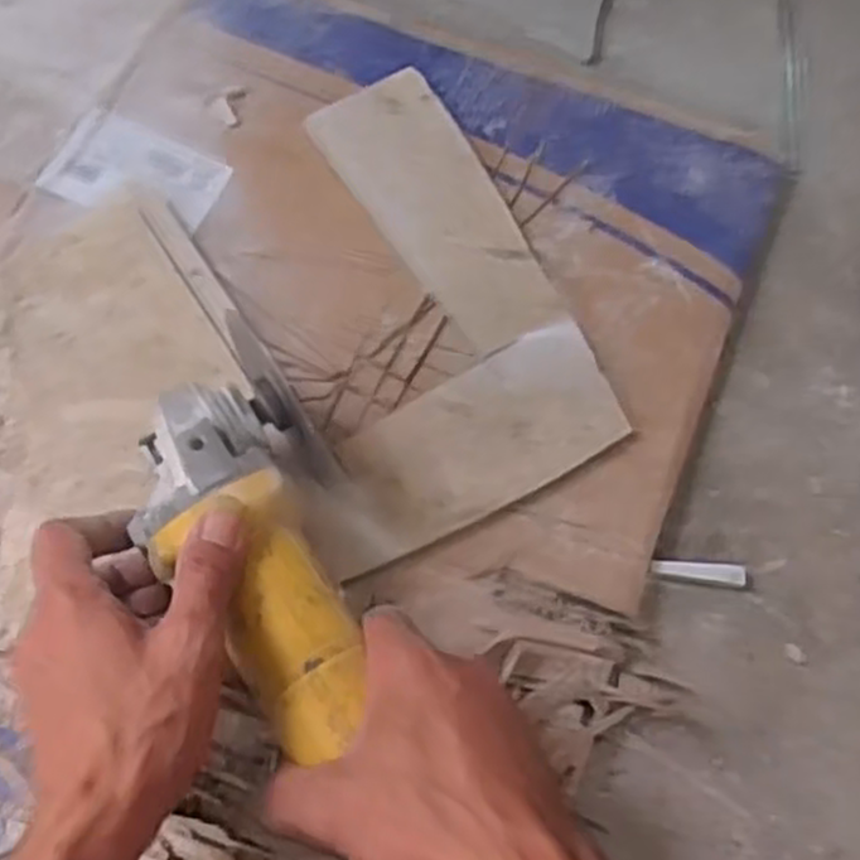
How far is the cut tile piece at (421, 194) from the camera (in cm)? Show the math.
Opposite edges: (357, 92), (529, 333)
Physical size ≈ 18.2 cm
Size in pixels = √((529 - 357)² + (333 - 92)²) = 296 px
Focal length ≈ 970 px
Depth = focal length × physical size / size in pixels = 970 × 18.2 / 296 = 59.6 cm
